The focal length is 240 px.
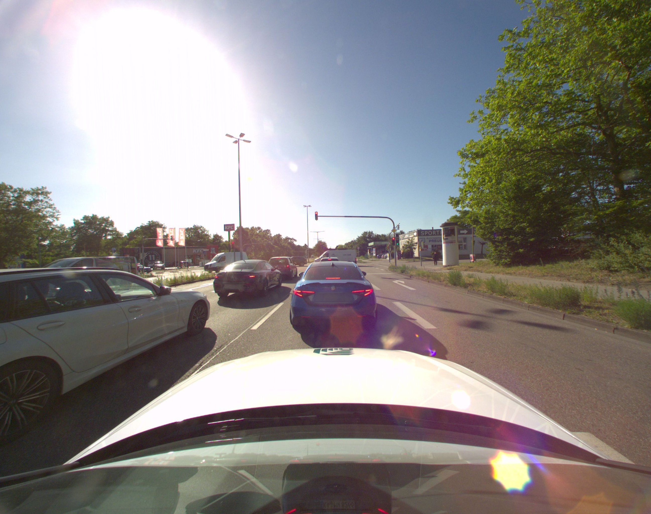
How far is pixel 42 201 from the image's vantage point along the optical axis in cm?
2055

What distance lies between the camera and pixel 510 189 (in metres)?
16.0

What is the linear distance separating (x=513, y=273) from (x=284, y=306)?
12.7m

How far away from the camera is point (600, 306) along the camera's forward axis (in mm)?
5883

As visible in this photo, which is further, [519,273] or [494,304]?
[519,273]

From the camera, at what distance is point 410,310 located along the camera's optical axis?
675cm

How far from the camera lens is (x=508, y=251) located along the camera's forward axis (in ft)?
49.7

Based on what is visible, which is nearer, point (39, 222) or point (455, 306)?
point (455, 306)

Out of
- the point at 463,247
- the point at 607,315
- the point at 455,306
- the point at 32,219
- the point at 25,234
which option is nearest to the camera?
the point at 607,315

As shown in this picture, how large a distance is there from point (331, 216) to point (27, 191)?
26.6 metres

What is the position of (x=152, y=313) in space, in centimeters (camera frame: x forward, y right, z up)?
(367, -267, -86)

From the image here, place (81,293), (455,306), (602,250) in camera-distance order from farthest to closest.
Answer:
(602,250) > (455,306) > (81,293)

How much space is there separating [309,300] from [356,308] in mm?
919

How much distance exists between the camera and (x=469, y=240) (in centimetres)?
5487

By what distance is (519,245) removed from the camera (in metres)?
14.3

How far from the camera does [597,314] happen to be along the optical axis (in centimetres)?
520

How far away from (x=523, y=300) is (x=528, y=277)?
5.86 meters

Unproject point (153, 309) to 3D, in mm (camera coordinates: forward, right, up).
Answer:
(3720, -2700, -811)

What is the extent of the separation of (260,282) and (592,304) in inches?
373

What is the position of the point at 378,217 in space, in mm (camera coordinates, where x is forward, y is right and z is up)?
(24819, 4909, 3826)

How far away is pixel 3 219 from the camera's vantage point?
66.1 ft

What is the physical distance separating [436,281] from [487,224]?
650 cm

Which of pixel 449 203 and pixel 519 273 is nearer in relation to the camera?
pixel 519 273
